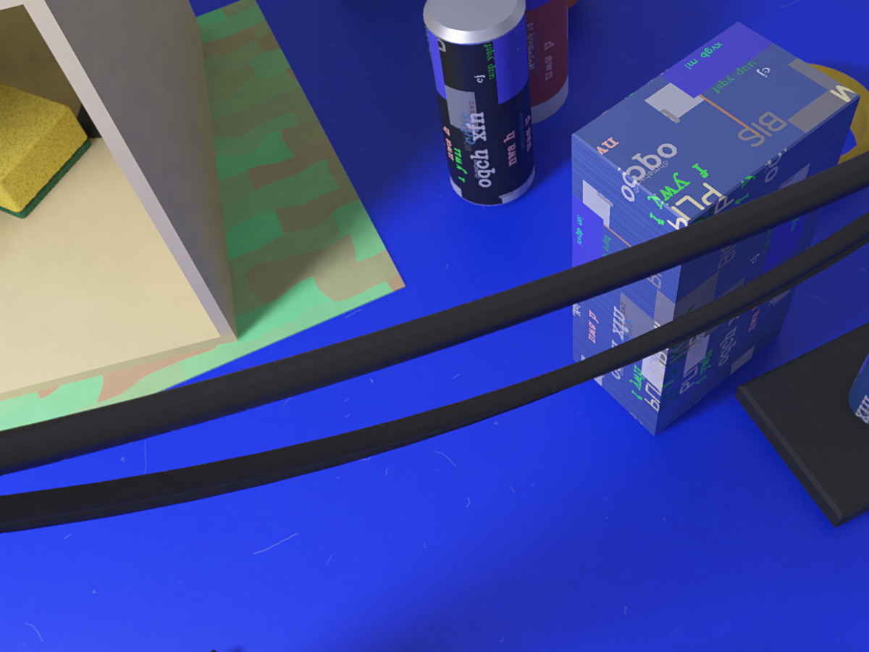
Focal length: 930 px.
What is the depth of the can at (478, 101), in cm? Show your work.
True size ≈ 5.1 cm
Endpoints: (438, 104), (530, 99)
Size in the image = √((530 - 438)² + (104 - 99)²) = 92 px
Depth = focal length · true size / size in the image = 930 · 5.1 / 92 = 51.6 cm
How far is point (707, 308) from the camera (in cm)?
30.2
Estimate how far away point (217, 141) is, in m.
0.639
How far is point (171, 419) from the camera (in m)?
0.216
